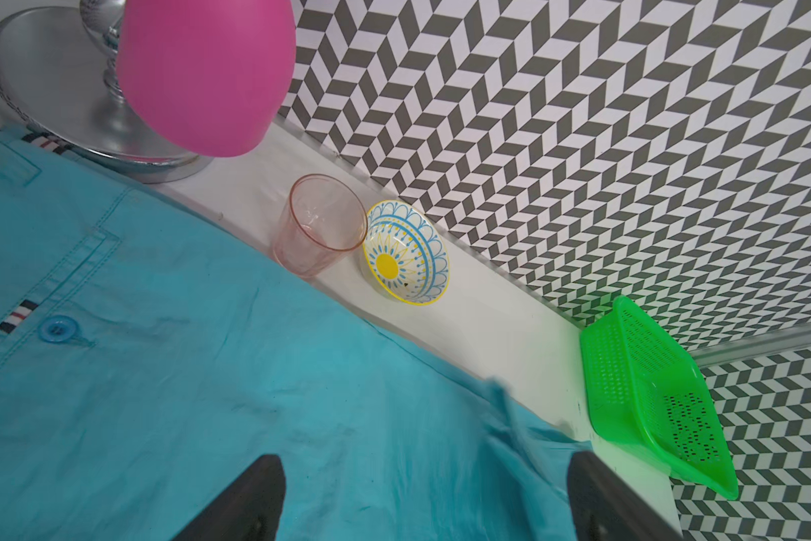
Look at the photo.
Would moving the gripper left take it toward the cloth at [74, 443]?
A. No
B. Yes
B

Quick one: in the image, is the cloth at [74, 443] right of the patterned bowl at [406, 256] or left of it?
A. left
B. right
A

Toward the cloth at [74, 443]: does the patterned bowl at [406, 256] go closer to the camera or farther from the camera?
A. closer
B. farther
A

